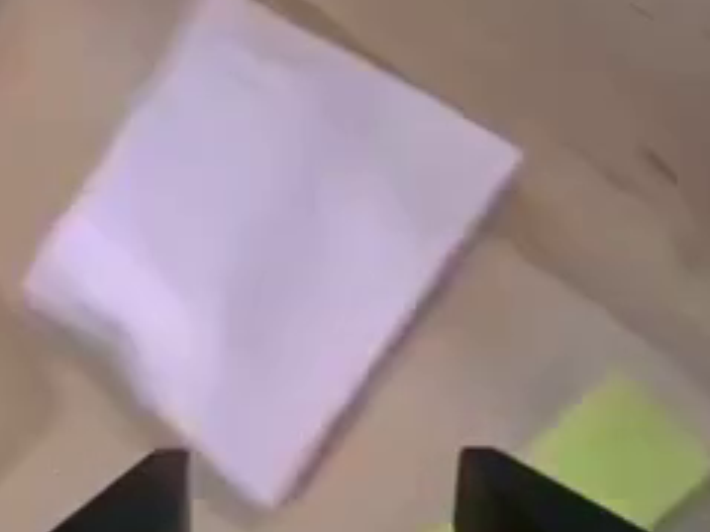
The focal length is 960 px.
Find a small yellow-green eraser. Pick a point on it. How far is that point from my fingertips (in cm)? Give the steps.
Where the fingertips would meet: at (337, 486), depth ≈ 10.9 cm
Small yellow-green eraser: at (619, 450), depth ≈ 14.2 cm
Forward = object depth − fingertip depth = 14.2 − 10.9 = 3.3 cm
Right of the fingertips ≈ 4.5 cm
Down from the fingertips ≈ 0.0 cm
Distance = √(forward² + right² + down²) = √(3.3² + 4.5² + 0.0²) = 5.6 cm
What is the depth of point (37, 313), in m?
0.213
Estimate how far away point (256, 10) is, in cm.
19.1
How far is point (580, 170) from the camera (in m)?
0.159
